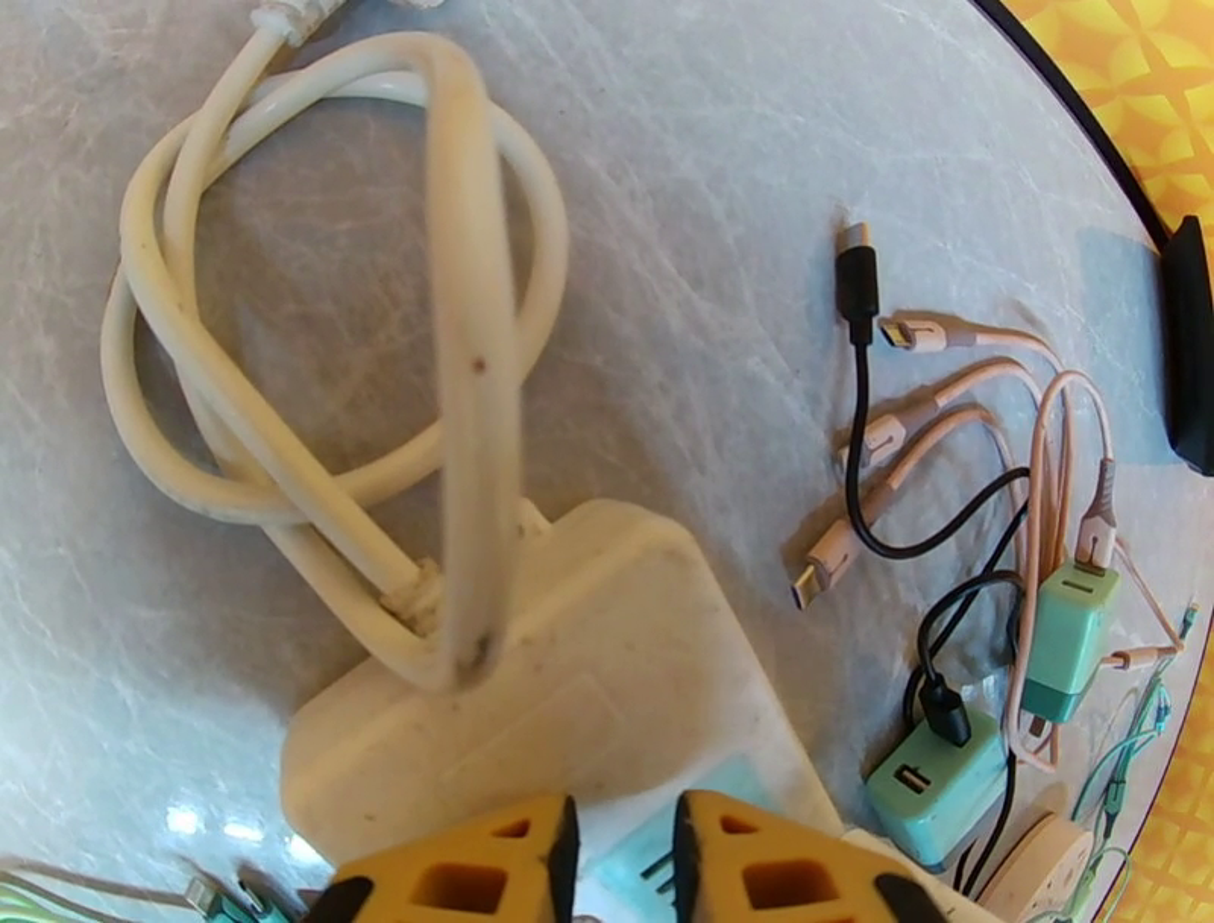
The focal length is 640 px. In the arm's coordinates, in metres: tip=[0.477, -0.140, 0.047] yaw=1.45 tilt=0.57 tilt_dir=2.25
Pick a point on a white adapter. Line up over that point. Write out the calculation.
White adapter: at (625, 697)
Where the gripper would land: (617, 788)
Offset right in the picture ≈ 0.001 m
Offset up in the picture ≈ 0.017 m
Picture right, in the arm's axes = (cos(yaw), sin(yaw)) = (cos(1.45), sin(1.45)) = (0.121, 0.993)
Picture up, in the arm's axes = (-sin(yaw), cos(yaw)) = (-0.993, 0.121)
Move = offset right × picture right + offset up × picture up = 0.001 × (0.121, 0.993) + 0.017 × (-0.993, 0.121) = (-0.017, 0.003) m
Target = tip + move = (0.477, -0.140) + (-0.017, 0.003) = (0.460, -0.137) m
Distance to move = √((-0.017)² + 0.003²) = 0.017 m
Lined up to begin with (within 0.02 m)? 0.017 < 0.02, so yes
